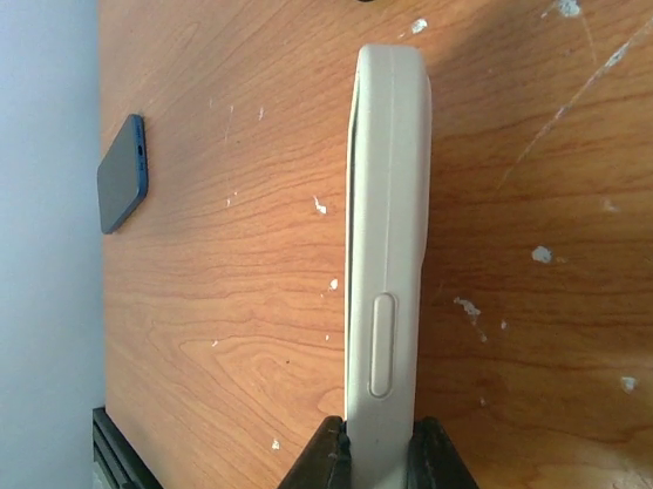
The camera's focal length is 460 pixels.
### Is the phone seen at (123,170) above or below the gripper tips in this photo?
Above.

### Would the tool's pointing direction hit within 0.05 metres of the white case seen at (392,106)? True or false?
False.

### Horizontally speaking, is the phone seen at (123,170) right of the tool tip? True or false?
False.

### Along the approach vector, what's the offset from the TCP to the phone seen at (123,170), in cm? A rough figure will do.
About 32 centimetres.

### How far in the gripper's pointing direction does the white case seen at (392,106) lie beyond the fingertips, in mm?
About 12 millimetres.

